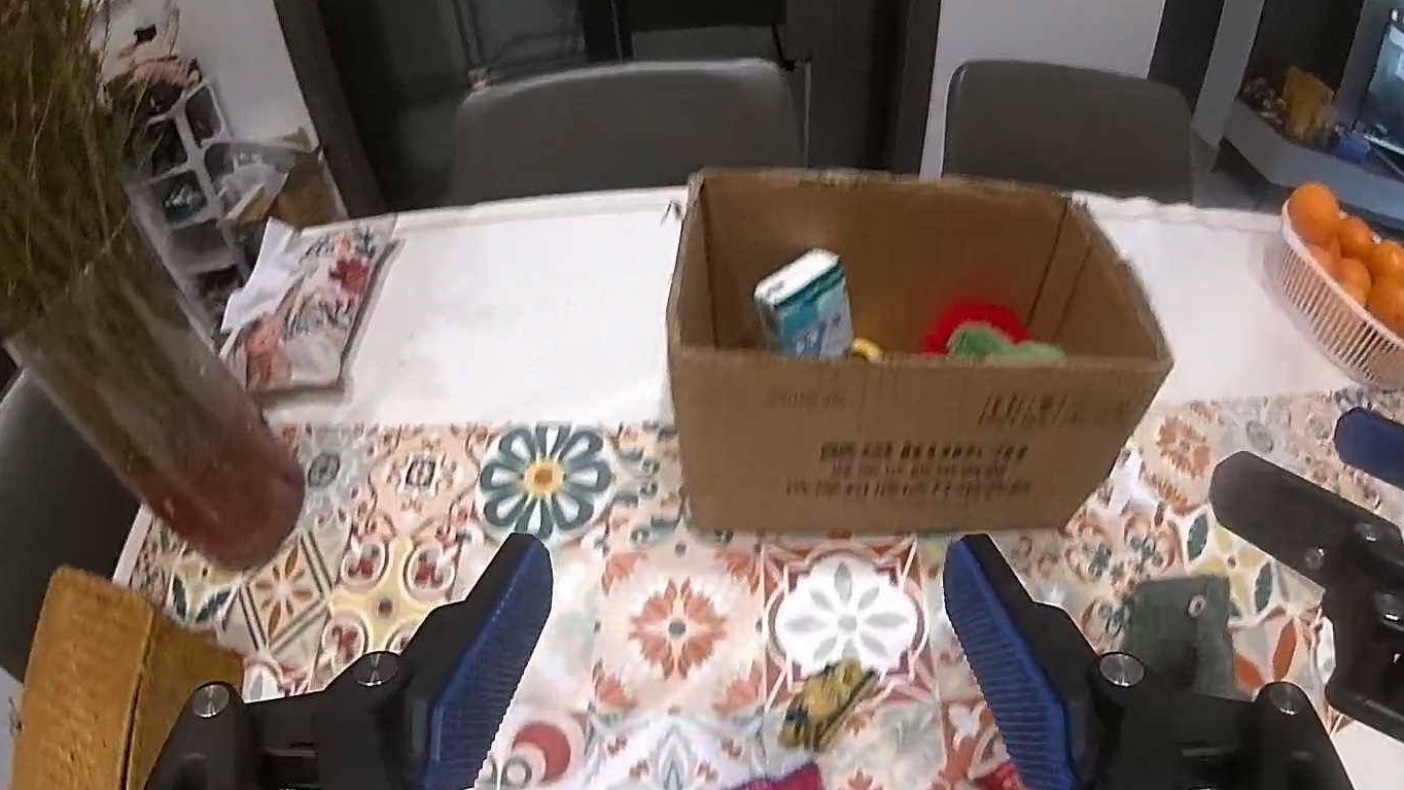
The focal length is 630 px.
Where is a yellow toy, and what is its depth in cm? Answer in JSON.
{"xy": [828, 703], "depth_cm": 27.2}
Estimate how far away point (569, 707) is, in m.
0.295
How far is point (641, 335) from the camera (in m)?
0.479
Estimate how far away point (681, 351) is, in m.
0.252
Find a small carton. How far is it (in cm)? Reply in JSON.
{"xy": [804, 304], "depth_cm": 36.0}
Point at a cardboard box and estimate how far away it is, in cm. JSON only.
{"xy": [910, 441], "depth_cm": 28.3}
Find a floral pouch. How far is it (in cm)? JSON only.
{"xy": [308, 317], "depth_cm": 43.5}
